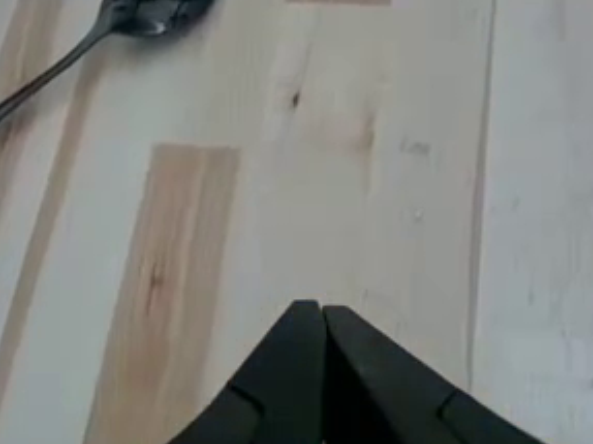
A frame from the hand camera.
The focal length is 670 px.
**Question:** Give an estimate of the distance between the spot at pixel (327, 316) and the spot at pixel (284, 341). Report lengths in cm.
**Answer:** 1.5 cm.

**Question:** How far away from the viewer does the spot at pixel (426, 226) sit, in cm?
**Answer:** 25.4 cm.

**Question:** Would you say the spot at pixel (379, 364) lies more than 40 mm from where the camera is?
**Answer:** Yep.

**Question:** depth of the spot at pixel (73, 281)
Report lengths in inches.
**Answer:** 10.3 in.

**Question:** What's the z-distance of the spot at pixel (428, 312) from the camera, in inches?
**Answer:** 9.6 in.

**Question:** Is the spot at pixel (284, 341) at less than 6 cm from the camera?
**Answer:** Nope.

